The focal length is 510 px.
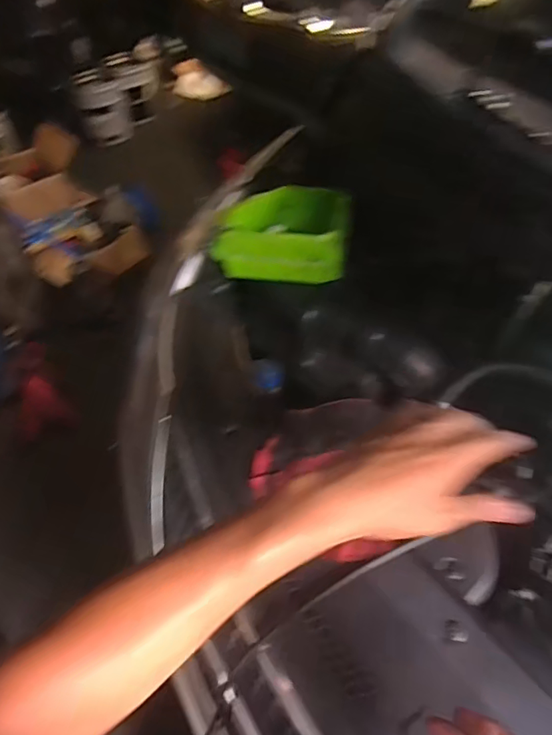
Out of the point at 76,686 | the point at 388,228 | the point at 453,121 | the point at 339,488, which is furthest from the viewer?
the point at 388,228

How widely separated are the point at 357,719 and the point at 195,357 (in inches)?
19.35

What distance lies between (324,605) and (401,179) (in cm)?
65.8

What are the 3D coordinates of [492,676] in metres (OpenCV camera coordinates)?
(0.190, 0.271, 0.452)

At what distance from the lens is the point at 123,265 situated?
2.360 meters

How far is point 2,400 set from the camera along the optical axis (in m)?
1.709

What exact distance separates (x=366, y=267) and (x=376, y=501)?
602 millimetres

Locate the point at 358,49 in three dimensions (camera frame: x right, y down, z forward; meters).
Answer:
(0.140, -0.542, 0.877)

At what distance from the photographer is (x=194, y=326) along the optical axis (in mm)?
796

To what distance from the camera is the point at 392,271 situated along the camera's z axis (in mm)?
878

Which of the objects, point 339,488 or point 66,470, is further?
point 66,470

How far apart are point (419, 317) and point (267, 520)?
612mm

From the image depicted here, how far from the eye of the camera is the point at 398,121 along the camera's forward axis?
82.0cm

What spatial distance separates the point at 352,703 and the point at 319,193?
2.231 ft

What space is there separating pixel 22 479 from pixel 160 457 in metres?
1.253

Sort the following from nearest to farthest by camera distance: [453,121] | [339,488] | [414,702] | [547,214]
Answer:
1. [339,488]
2. [414,702]
3. [547,214]
4. [453,121]

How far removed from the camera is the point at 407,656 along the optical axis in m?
0.468

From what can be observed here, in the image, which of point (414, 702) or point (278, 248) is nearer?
point (414, 702)

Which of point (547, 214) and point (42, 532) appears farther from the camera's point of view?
point (42, 532)

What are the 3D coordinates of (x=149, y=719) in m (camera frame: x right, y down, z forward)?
(-0.301, 0.842, 1.231)

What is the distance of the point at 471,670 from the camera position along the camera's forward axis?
45.9cm

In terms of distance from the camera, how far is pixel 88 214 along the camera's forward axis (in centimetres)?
239.1

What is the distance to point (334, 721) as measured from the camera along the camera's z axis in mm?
484
